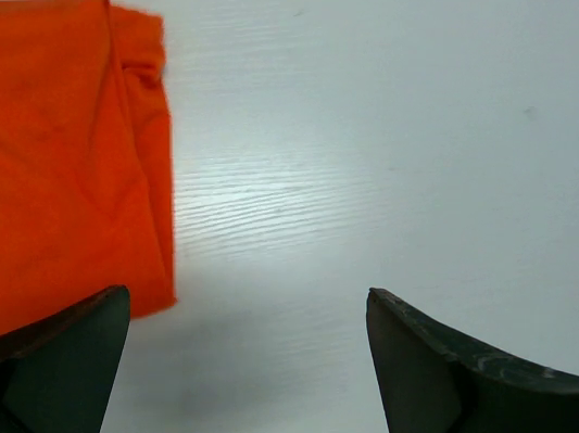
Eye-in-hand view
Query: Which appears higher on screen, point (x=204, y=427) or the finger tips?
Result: The finger tips.
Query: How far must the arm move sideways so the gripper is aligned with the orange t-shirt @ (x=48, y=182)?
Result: 12.8cm to the left.
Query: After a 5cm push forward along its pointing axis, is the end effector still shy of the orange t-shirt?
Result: Yes.
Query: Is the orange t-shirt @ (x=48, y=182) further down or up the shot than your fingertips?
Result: Up.
